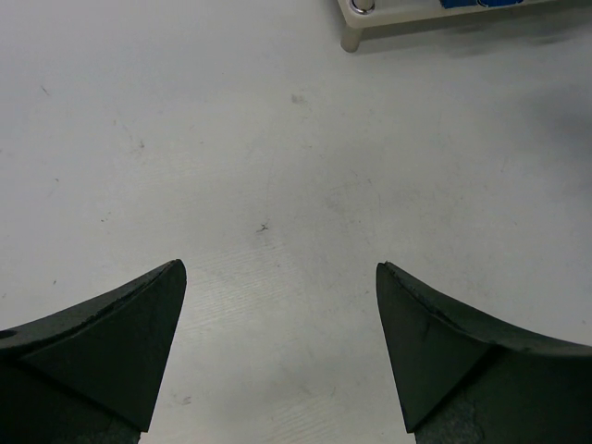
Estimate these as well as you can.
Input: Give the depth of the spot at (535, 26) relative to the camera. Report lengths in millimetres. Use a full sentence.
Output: Relative to the camera, the spot at (535, 26) sits at a depth of 528 mm.
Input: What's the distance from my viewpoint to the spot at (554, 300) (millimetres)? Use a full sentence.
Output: From the lens, the spot at (554, 300) is about 412 mm away.
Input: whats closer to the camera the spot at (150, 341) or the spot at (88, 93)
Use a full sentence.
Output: Of the spot at (88, 93) and the spot at (150, 341), the one nearer the lens is the spot at (150, 341).
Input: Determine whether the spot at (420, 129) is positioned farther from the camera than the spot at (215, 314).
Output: yes
